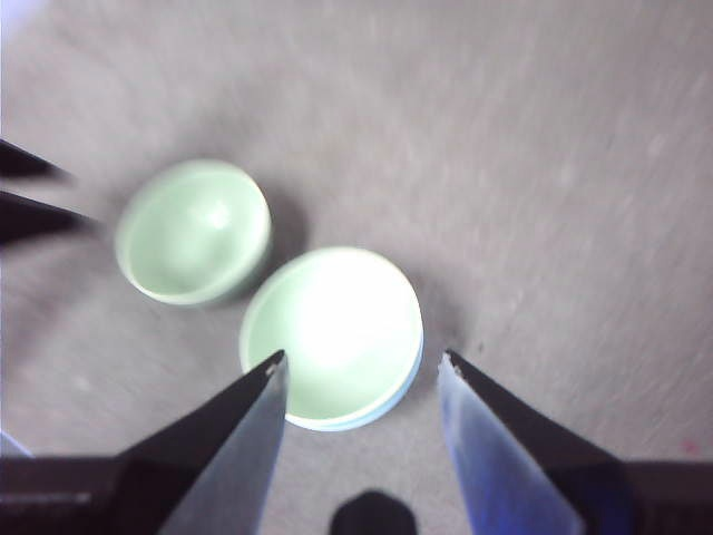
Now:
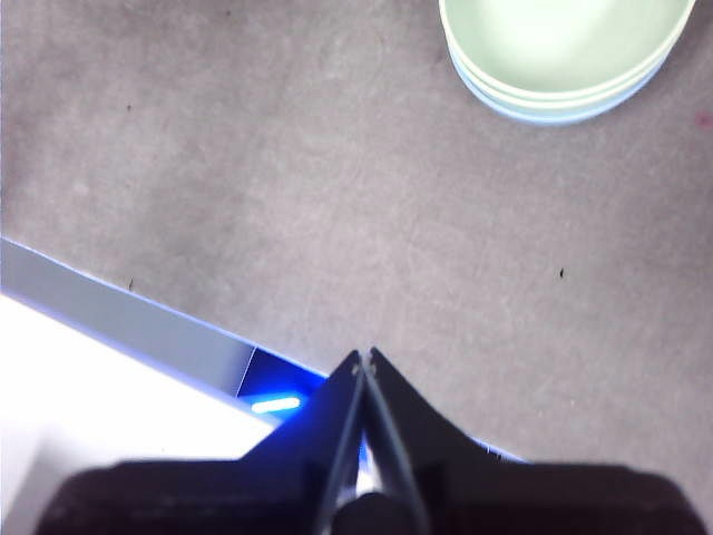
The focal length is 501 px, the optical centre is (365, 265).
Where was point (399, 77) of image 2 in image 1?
hidden
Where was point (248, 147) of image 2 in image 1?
hidden
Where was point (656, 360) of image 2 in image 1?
out of view
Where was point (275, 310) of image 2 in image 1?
out of view
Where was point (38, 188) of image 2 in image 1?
[38, 370]
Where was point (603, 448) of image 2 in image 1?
out of view
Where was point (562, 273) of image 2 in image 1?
out of view
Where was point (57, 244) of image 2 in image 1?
[38, 433]
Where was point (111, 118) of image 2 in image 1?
[136, 317]
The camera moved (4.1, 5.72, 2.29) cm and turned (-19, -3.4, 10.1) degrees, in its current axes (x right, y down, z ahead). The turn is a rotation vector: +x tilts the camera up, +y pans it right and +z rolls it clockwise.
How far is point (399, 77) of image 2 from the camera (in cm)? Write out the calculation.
In image 1: hidden, so can't triangulate
Depth ≈ 38.9 cm
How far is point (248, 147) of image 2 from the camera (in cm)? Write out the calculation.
In image 1: hidden, so can't triangulate
Depth ≈ 41.8 cm
